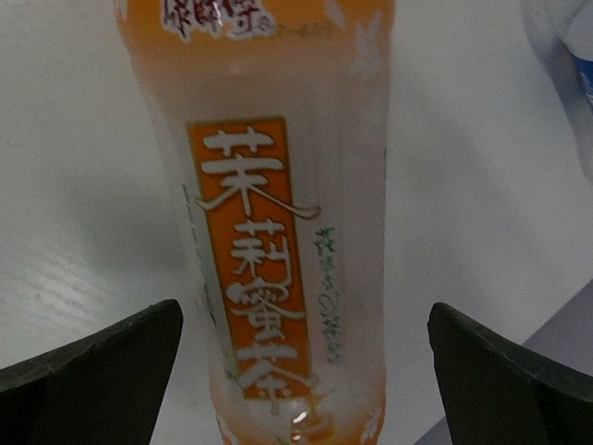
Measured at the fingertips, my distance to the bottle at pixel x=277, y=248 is 50 millimeters.
